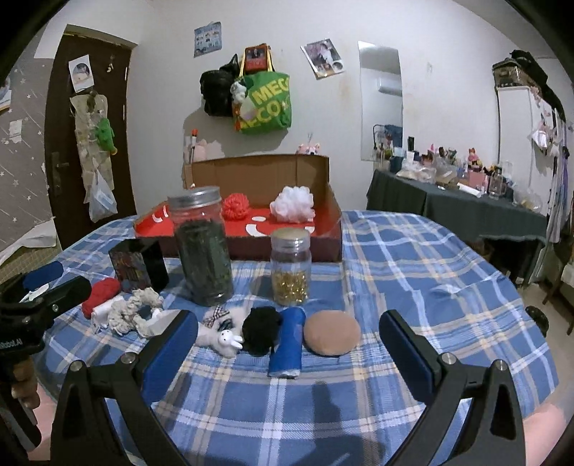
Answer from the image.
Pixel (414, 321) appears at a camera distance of 19.5 cm.
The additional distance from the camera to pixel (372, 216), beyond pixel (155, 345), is 42.4 cm.
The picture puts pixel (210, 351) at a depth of 17.9 cm.
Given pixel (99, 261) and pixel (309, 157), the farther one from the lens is pixel (309, 157).
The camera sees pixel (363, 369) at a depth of 15.7 cm.
